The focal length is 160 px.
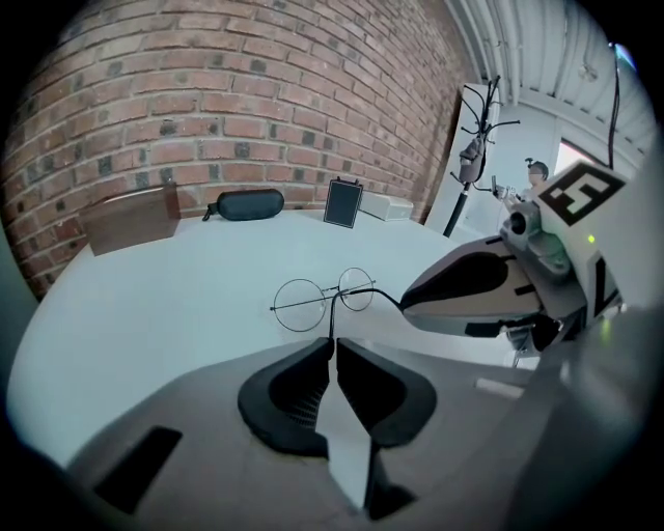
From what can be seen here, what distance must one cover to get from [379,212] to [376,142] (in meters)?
0.309

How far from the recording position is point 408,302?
12.8 cm

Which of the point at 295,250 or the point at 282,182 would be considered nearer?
the point at 295,250

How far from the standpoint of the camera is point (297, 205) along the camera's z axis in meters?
0.514

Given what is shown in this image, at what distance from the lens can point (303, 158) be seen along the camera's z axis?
435mm

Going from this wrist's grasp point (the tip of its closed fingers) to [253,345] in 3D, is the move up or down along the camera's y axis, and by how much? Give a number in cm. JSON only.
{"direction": "down", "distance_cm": 2.4}

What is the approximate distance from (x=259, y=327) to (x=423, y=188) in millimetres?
1315

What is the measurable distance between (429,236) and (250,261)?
603 millimetres

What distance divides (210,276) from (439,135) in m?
1.443

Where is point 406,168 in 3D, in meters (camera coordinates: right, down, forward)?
(0.422, -0.537, 0.770)

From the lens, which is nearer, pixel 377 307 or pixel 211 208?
pixel 377 307

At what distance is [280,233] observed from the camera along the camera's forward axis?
325mm

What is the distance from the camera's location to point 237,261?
0.718 feet

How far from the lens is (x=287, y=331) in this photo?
14.7 cm

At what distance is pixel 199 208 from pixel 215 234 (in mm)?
155

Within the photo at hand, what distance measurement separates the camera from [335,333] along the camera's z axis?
155mm

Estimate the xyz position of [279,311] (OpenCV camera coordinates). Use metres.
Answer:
(-0.058, 0.055, 0.165)

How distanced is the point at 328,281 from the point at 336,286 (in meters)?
0.015

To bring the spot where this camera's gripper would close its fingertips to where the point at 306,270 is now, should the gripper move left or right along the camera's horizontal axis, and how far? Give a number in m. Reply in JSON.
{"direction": "left", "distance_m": 0.047}

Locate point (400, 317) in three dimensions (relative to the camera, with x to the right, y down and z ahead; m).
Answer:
(0.090, 0.073, 0.189)

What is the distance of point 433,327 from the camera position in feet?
0.351

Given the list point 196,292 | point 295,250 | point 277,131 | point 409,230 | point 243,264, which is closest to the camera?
point 196,292

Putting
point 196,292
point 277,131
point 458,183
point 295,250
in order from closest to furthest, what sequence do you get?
point 196,292 < point 295,250 < point 277,131 < point 458,183

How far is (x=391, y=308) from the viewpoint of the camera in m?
0.200

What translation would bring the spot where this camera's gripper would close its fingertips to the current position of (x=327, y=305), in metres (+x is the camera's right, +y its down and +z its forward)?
(-0.014, -0.001, 0.076)

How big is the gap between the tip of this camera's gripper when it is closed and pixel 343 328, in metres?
0.056
